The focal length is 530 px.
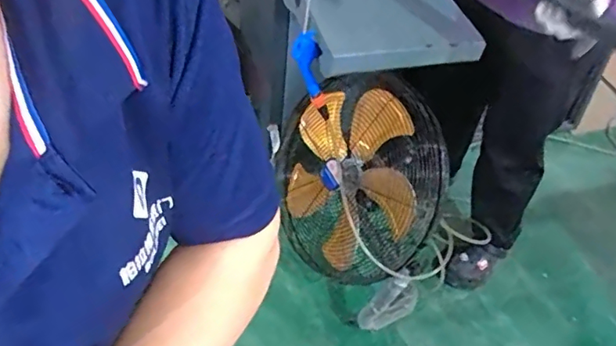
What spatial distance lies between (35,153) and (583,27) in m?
0.76

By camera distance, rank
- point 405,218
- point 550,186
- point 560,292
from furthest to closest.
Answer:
point 550,186 → point 560,292 → point 405,218

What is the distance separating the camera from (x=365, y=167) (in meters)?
1.27

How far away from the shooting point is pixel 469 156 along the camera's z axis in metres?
1.62

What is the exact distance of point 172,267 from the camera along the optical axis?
358 millimetres

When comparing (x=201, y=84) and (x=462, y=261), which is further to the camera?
(x=462, y=261)

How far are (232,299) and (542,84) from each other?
1.04 m

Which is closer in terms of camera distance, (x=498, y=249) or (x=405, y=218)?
(x=405, y=218)

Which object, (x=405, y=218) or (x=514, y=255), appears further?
(x=514, y=255)

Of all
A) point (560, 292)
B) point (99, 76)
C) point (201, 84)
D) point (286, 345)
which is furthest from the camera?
point (560, 292)

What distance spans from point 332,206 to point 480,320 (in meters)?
0.52

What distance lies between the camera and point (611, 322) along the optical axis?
1.48 metres

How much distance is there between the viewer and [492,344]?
1409 millimetres

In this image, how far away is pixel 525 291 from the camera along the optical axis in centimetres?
150.9

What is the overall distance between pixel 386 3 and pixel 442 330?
34.79 inches

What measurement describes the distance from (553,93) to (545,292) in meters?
0.63

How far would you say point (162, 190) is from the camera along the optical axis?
304 mm

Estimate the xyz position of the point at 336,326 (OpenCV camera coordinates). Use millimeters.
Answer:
(75, 410, 1406)

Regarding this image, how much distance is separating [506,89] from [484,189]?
280mm

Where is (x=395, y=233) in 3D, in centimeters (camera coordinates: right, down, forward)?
(20.1, 13.9, 120.8)

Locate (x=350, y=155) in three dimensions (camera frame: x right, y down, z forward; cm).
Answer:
(10.3, -4.3, 128.8)

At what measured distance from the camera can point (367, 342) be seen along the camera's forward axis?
1.39 m

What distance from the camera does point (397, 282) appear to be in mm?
1227
